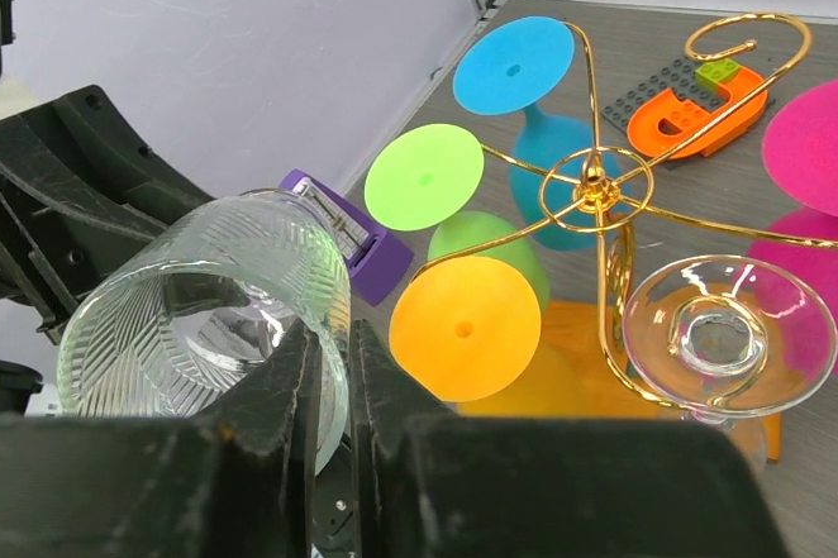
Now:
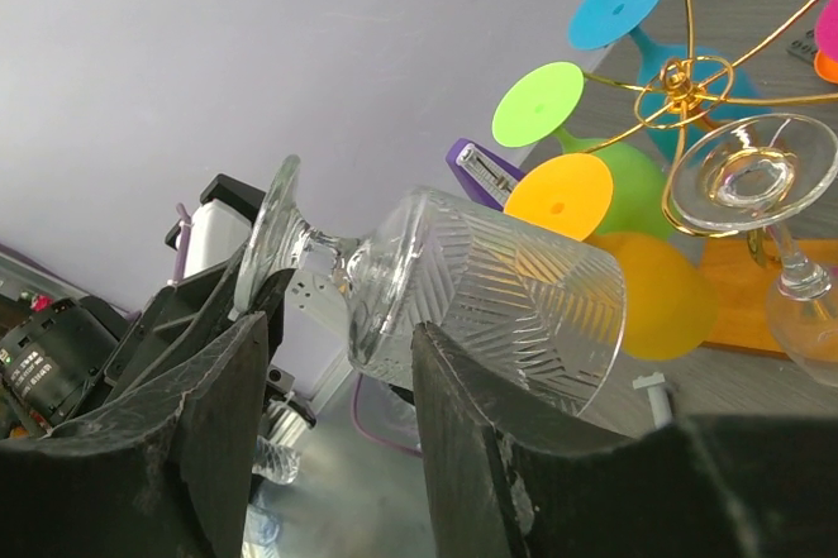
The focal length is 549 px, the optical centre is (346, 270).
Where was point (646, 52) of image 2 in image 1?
[532, 122]
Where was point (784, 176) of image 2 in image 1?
[756, 341]
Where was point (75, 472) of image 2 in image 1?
on the gripper
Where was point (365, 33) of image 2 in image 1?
[183, 28]
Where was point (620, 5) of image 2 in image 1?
[516, 66]
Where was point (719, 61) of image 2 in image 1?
[628, 157]
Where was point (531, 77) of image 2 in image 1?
[414, 138]
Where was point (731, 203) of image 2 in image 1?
[695, 366]
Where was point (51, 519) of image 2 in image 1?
on the gripper
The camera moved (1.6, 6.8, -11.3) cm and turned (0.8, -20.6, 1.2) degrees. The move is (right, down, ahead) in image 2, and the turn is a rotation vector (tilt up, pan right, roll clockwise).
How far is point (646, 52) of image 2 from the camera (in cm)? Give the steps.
Match in image 1: (532, 122)
Lens distortion: small
Without the rotation = (532, 122) rotated by (-0.8, 20.6, -1.2) degrees = (790, 91)
Disparity in x = 790 - 646 = 144 px
Pixels from centre = 790 - 346 = 444 px
Depth = (focal length * move right - pixels from centre * move ahead) / disparity = (549 * 1.6 - 444 * (-11.3)) / 144 = (878.4 - (-5017.2)) / 144 = 5895.6 / 144 = 40.9 cm
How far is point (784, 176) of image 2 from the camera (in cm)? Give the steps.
Match in image 1: (756, 341)
Lens distortion: small
Without the rotation = (756, 341) rotated by (-0.8, 20.6, -1.2) degrees = (1208, 370)
Disparity in x = 1208 - 784 = 424 px
Pixels from centre = 1208 - 346 = 862 px
Depth = (focal length * move right - pixels from centre * move ahead) / disparity = (549 * 1.6 - 862 * (-11.3)) / 424 = (878.4 - (-9740.6)) / 424 = 10619 / 424 = 25.0 cm
